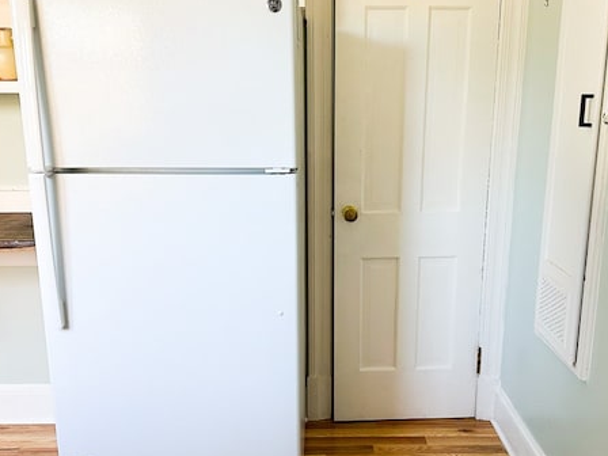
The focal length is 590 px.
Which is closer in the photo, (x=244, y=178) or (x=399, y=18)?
(x=244, y=178)

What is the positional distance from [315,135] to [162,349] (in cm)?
103

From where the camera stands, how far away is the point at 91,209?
1.69m

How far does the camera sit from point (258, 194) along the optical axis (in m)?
1.68

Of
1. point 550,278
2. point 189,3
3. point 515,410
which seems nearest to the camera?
point 189,3

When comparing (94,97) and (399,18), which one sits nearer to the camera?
(94,97)

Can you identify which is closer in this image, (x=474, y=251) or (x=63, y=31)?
(x=63, y=31)

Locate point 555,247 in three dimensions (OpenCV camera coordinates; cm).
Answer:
(80, 6, 186)

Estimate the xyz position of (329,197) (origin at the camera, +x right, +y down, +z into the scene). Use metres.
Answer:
(0.10, -0.12, 2.38)

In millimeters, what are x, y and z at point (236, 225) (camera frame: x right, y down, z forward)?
(-192, -5, 1693)

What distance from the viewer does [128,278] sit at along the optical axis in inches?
68.3

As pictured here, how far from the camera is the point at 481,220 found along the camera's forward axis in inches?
93.8

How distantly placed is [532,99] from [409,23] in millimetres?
536

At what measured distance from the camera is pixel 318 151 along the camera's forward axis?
2.33m

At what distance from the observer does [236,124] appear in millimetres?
1640

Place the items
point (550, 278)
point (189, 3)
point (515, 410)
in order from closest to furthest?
point (189, 3) < point (550, 278) < point (515, 410)

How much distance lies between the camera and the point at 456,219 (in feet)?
7.80

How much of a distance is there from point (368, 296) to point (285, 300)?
786mm

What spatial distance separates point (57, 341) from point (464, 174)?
159 centimetres

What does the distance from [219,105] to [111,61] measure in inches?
12.1

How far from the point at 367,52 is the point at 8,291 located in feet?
5.79

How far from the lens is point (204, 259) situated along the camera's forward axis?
1.71m

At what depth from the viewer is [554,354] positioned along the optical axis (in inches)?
75.6
